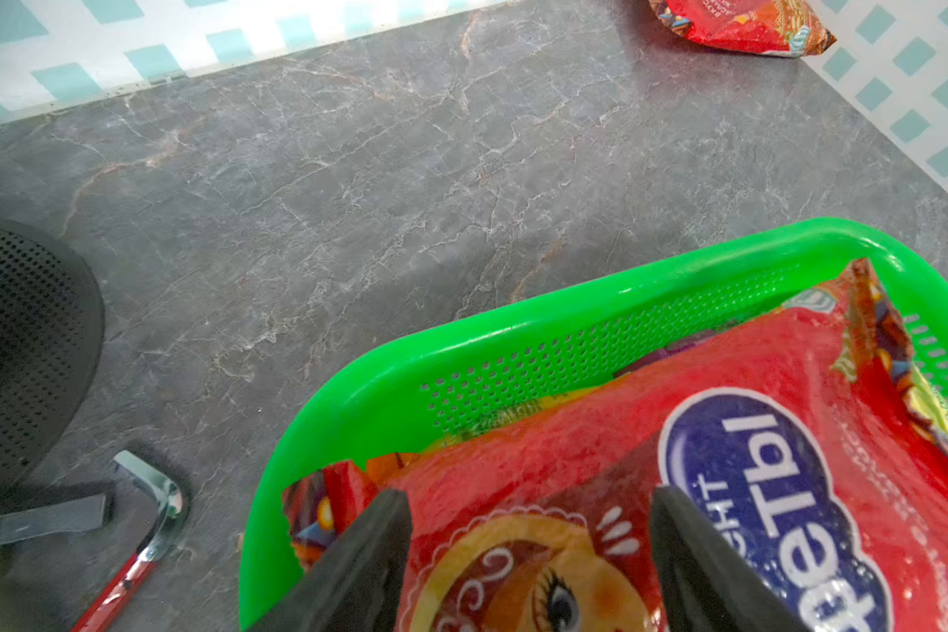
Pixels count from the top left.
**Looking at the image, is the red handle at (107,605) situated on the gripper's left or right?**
The answer is left.

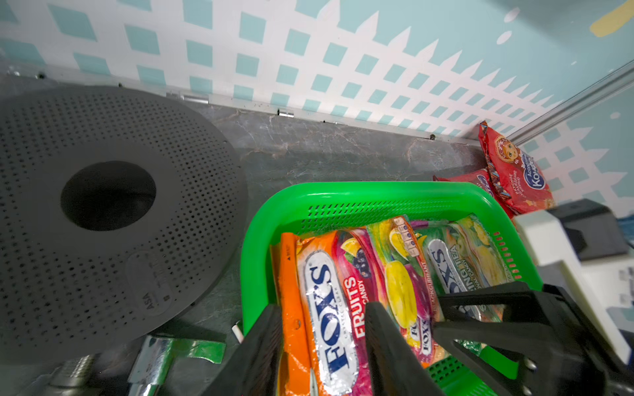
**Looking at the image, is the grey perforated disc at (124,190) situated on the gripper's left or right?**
The answer is left.

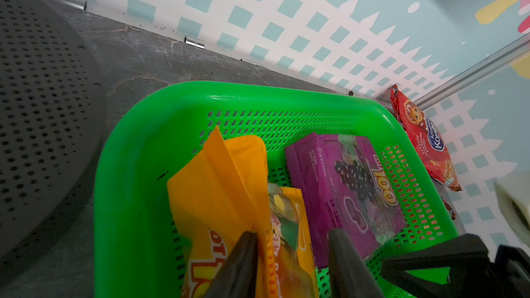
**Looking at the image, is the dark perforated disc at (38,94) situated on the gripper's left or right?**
The answer is left.

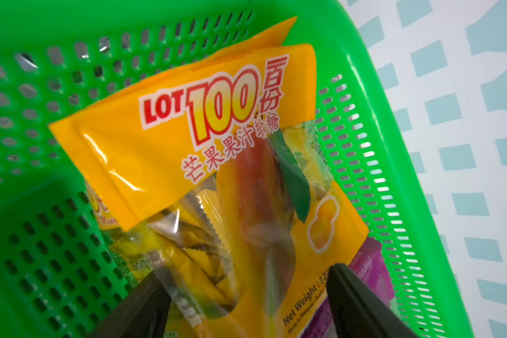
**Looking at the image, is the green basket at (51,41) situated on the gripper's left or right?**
The answer is left.

